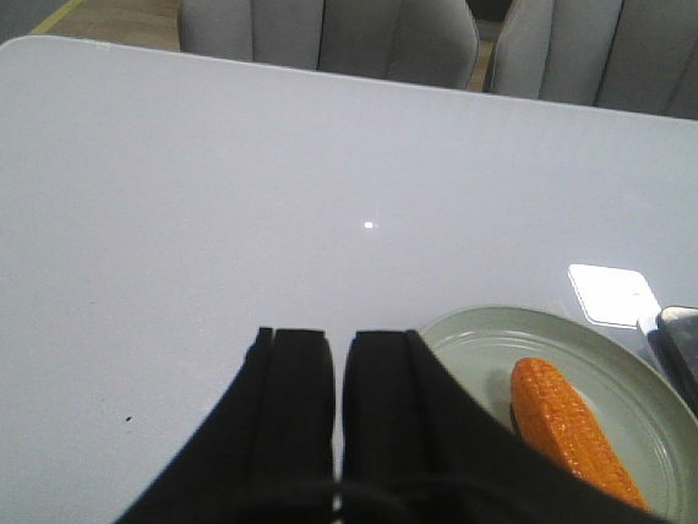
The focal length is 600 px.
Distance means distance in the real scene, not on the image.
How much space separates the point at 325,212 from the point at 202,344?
19.5 centimetres

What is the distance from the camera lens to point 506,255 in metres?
0.555

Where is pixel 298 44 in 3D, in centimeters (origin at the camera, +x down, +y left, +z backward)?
(-38.6, 9.0, -105.1)

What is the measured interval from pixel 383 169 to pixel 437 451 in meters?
0.580

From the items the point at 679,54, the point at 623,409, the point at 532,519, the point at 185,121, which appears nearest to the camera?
the point at 532,519

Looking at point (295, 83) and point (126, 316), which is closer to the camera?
point (126, 316)

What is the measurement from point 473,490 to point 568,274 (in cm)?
50.9

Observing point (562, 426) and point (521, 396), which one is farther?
point (521, 396)

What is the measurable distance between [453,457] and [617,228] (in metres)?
0.603

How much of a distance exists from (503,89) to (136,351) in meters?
0.827

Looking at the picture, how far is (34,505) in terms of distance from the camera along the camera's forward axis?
0.328 meters

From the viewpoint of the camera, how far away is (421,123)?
2.443 ft

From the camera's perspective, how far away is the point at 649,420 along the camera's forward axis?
41.5 cm

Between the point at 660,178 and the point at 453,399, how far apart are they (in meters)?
0.725

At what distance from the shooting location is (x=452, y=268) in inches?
20.81

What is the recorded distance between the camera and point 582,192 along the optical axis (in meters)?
0.663

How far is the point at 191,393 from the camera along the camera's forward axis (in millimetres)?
393

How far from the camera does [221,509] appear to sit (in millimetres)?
68

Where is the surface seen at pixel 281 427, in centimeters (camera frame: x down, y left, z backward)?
(2.3, 0.9, -8.5)

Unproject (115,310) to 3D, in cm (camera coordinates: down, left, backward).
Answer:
(3.5, 16.9, -43.9)

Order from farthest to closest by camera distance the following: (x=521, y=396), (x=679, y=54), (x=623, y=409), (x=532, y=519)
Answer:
(x=679, y=54), (x=623, y=409), (x=521, y=396), (x=532, y=519)

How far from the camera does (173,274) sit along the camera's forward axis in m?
0.475
